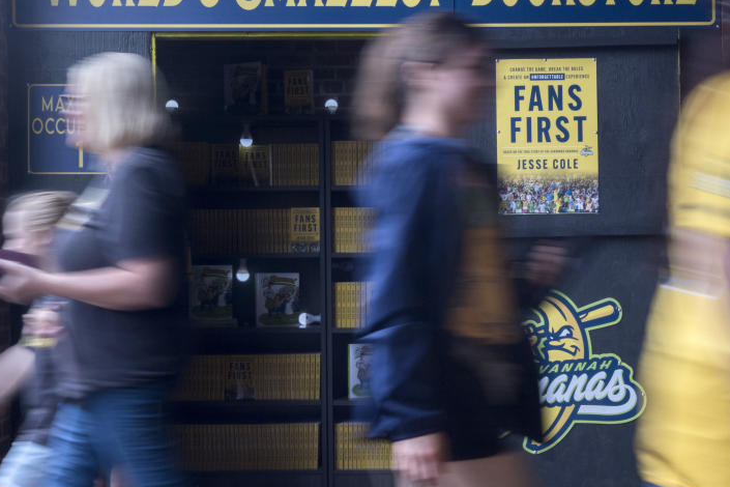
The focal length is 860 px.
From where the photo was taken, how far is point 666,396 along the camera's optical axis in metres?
1.69

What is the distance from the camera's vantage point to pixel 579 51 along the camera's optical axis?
4.24m

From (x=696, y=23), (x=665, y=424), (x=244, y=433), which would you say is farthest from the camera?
(x=244, y=433)

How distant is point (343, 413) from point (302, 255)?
3.63ft

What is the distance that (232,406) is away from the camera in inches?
230

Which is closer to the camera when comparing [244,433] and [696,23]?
[696,23]

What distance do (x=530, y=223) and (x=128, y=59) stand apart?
247 centimetres

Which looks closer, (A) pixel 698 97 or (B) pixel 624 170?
(A) pixel 698 97

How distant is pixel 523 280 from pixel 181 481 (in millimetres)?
970

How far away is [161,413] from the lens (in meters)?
2.14

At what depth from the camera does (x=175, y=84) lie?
6046 millimetres

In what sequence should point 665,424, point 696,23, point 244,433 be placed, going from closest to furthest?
1. point 665,424
2. point 696,23
3. point 244,433

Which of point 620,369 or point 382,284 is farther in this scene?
point 620,369

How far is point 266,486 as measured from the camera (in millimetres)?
5671

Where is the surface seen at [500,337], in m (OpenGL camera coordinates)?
(0.29, -0.20, -1.86)

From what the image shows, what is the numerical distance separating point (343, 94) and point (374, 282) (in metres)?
4.31

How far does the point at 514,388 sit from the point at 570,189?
2518 millimetres

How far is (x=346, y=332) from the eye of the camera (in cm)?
577

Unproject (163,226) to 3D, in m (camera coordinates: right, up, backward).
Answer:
(-0.50, 0.04, -2.14)

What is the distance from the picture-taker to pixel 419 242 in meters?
1.73

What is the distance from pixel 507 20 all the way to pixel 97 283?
2.81m

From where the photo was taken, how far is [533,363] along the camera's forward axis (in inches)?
76.5

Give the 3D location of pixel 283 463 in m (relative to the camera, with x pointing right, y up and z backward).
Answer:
(-0.54, -1.45, -5.70)
